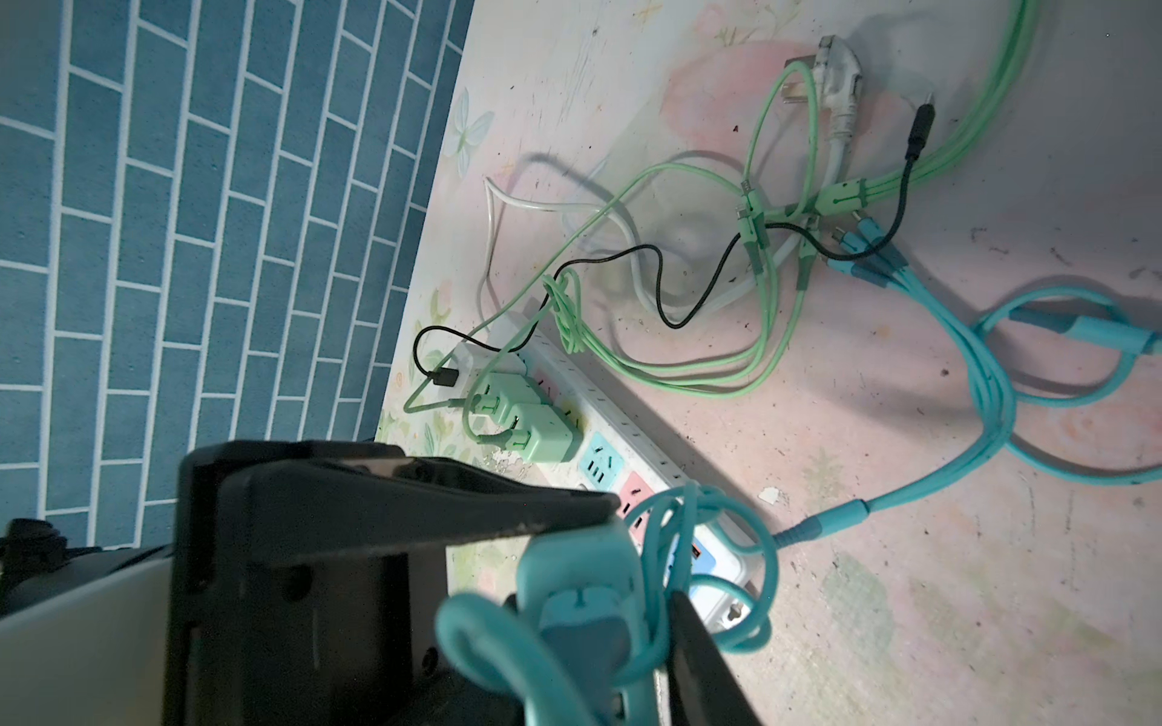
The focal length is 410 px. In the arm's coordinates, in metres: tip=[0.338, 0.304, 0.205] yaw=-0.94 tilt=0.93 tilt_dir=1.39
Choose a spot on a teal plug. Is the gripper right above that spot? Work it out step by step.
Teal plug: pixel (578, 566)
Where the gripper would land: (810, 515)
Gap right in the picture ≈ 0.007 m (measured parallel to the ground, though from here the point appears left of the landing spot)
Gap up in the picture ≈ 0.013 m (measured parallel to the ground, though from here the point appears below the landing spot)
Picture right, in the arm's axes = (cos(yaw), sin(yaw)) = (cos(-0.94), sin(-0.94)) = (0.590, -0.808)
Picture up, in the arm's axes = (-sin(yaw), cos(yaw)) = (0.808, 0.590)
Move = gap right × picture right + gap up × picture up = 0.007 × (0.590, -0.808) + 0.013 × (0.808, 0.590) = (0.015, 0.002) m
Target = tip + move = (0.338, 0.304) + (0.015, 0.002) = (0.353, 0.306) m
Length of the move = √(0.015² + 0.002²) = 0.015 m
Lined up (within 0.02 m)? 0.015 < 0.02, so yes
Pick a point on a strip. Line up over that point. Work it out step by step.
Strip: pixel (628, 428)
Where the gripper would land: (810, 515)
Gap right in the picture ≈ -0.114 m
Gap up in the picture ≈ 0.049 m
Picture right, in the arm's axes = (cos(yaw), sin(yaw)) = (cos(-0.94), sin(-0.94)) = (0.590, -0.808)
Picture up, in the arm's axes = (-sin(yaw), cos(yaw)) = (0.808, 0.590)
Move = gap right × picture right + gap up × picture up = -0.114 × (0.590, -0.808) + 0.049 × (0.808, 0.590) = (-0.028, 0.121) m
Target = tip + move = (0.338, 0.304) + (-0.028, 0.121) = (0.310, 0.425) m
Length of the move = √((-0.028)² + 0.121²) = 0.124 m
Lined up before the move (within 0.02 m)? 0.124 ≥ 0.02, so no
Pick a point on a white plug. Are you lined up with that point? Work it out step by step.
White plug: pixel (836, 81)
Where the gripper would land: (810, 515)
Gap right in the picture ≈ 0.036 m
Gap up in the picture ≈ 0.217 m
Picture right, in the arm's axes = (cos(yaw), sin(yaw)) = (cos(-0.94), sin(-0.94)) = (0.590, -0.808)
Picture up, in the arm's axes = (-sin(yaw), cos(yaw)) = (0.808, 0.590)
Move = gap right × picture right + gap up × picture up = 0.036 × (0.590, -0.808) + 0.217 × (0.808, 0.590) = (0.197, 0.099) m
Target = tip + move = (0.338, 0.304) + (0.197, 0.099) = (0.535, 0.403) m
Length of the move = √(0.197² + 0.099²) = 0.220 m
Lined up (within 0.02 m)? 0.220 ≥ 0.02, so no
